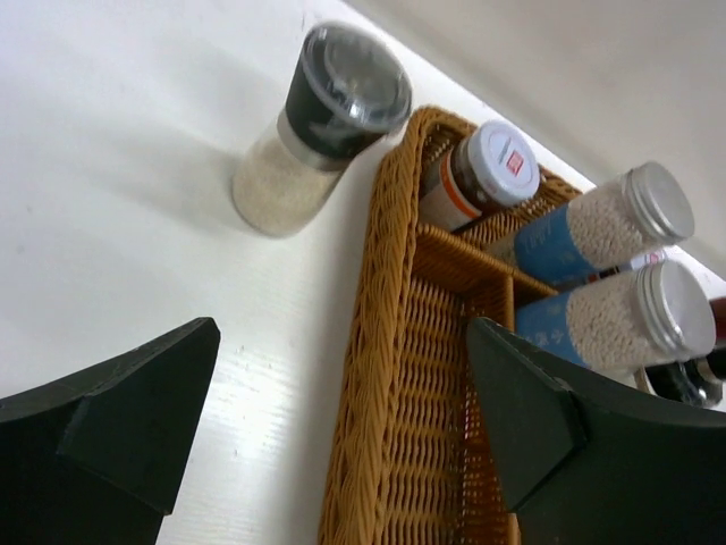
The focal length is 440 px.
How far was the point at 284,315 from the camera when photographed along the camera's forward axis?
11.72 inches

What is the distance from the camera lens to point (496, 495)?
278mm

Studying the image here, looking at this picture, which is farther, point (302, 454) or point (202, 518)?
point (302, 454)

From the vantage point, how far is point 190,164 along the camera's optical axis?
0.987ft

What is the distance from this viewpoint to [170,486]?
114mm

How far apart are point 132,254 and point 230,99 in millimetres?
149

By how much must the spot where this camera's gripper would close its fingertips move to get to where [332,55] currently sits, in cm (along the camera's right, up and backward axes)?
(-0.6, 12.3, -6.0)

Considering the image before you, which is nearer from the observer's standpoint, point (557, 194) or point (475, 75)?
point (557, 194)

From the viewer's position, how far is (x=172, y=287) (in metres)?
0.267

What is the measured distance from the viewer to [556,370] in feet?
0.308

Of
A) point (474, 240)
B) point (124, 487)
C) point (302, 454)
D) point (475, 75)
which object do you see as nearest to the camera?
point (124, 487)

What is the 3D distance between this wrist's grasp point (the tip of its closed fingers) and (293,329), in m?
0.153

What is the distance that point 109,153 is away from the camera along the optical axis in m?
0.276

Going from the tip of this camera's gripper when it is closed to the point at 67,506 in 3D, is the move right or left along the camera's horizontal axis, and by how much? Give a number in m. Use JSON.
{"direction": "left", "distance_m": 0.045}

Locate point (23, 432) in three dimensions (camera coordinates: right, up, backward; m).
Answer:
(-0.049, -0.023, -0.065)

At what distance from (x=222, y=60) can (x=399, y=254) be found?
0.214 metres

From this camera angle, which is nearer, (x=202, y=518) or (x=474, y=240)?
(x=202, y=518)

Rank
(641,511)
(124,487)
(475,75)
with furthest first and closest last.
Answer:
(475,75)
(124,487)
(641,511)

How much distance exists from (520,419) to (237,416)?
0.653 ft

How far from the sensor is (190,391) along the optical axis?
0.416 ft

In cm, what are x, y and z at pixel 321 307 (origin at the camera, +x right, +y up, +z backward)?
(-2.3, -2.0, -31.4)

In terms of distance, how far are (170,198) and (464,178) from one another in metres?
0.199

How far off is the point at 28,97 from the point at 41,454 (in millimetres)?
280

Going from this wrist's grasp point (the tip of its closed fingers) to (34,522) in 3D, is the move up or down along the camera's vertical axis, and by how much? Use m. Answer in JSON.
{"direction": "down", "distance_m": 0.022}

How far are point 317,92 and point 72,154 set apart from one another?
0.165m

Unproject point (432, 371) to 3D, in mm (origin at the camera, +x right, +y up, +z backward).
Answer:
(59, -70, -333)

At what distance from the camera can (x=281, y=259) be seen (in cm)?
31.1
